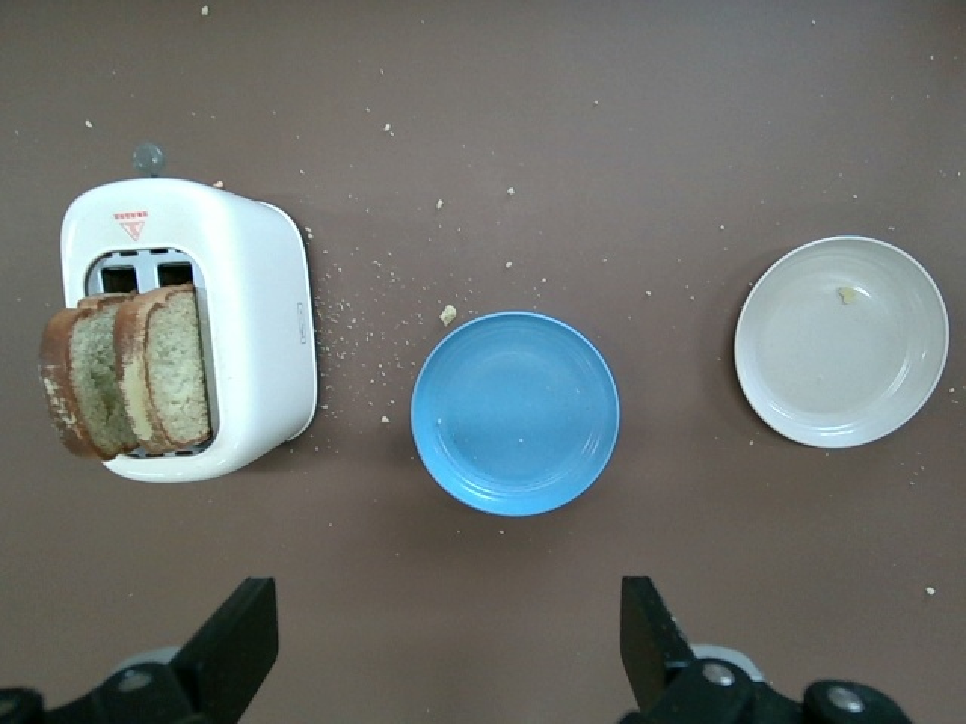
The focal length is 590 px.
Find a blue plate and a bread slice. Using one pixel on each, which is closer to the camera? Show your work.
Blue plate: at (515, 395), depth: about 57.0 cm
Bread slice: at (156, 325), depth: about 36.3 cm
Depths: 36.3 < 57.0
Closer to the camera: bread slice
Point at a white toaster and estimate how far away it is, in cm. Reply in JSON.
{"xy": [142, 234], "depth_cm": 40.6}
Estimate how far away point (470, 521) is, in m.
0.593
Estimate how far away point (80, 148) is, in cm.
55.7
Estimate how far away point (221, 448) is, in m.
0.425
